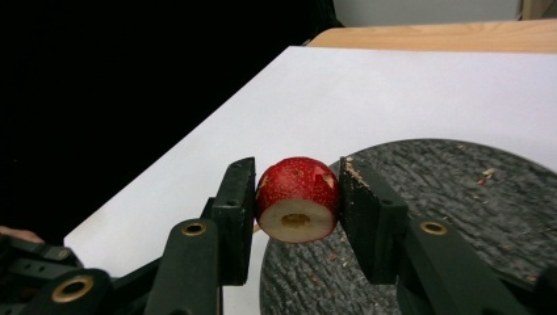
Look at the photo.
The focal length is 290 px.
How far should the jaws open to grab the endmost fruit at (298, 190)?
A: 4.5 centimeters
B: 2.7 centimeters

B

Given the endmost fruit at (298, 190) and the black textured plate at (499, 208), return the one farther from the camera.
A: the endmost fruit
B: the black textured plate

B

Between the endmost fruit at (298, 190) and the black textured plate at (499, 208), how far is it?
A: 31.9 centimeters
B: 16.5 centimeters
C: 61.6 centimeters

B

